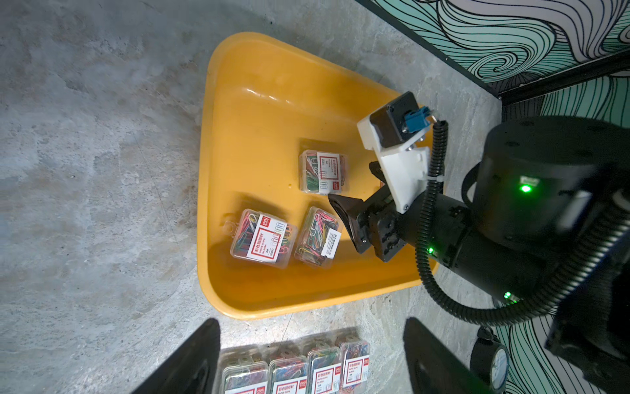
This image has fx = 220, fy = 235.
- Where do I need to move, side to side and up and down, to be pointing at the yellow tray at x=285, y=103?
- left: 33 mm, up: 64 mm
- camera to the yellow tray distance pls
- 292 mm
